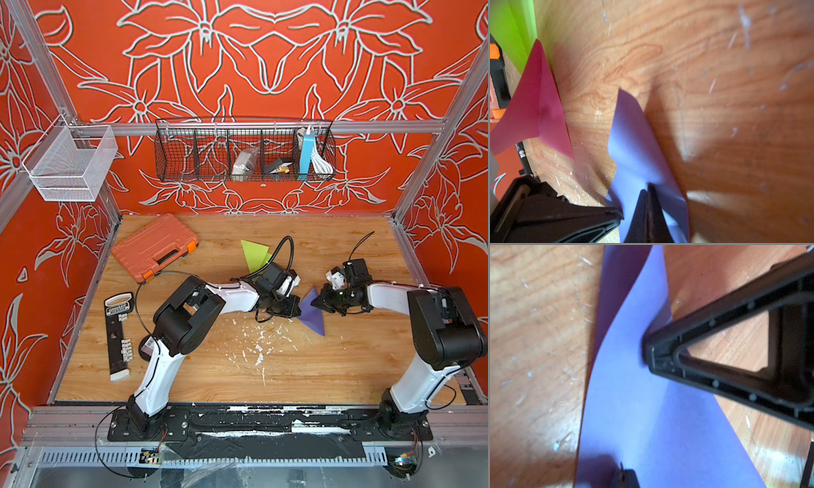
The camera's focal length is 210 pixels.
> Measure how far the purple sheet at (644, 432) sits above or below the gripper's centerline in the wrist view.
up: 1.0cm
> What side-to-side motion aligns the claw with the purple sheet at (644, 432)?
right: 1.2cm
> How far must the jaws travel forward to reach the level of the purple sheet at (644, 432)?
about 1.7cm
